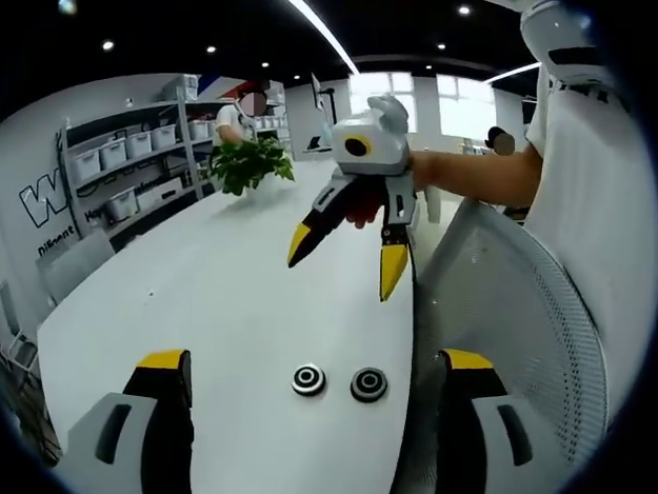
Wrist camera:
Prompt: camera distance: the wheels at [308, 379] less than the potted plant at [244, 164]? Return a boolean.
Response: true

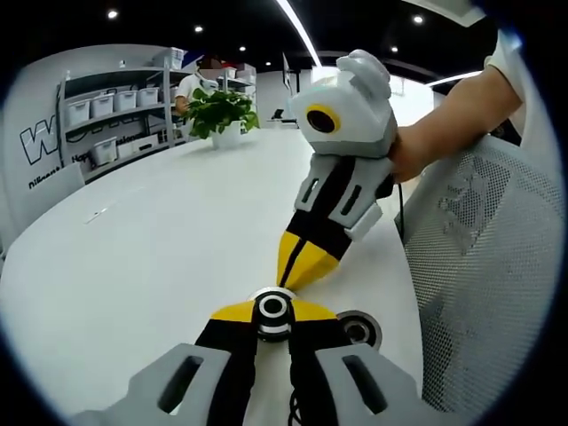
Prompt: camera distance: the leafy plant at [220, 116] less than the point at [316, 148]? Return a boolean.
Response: false

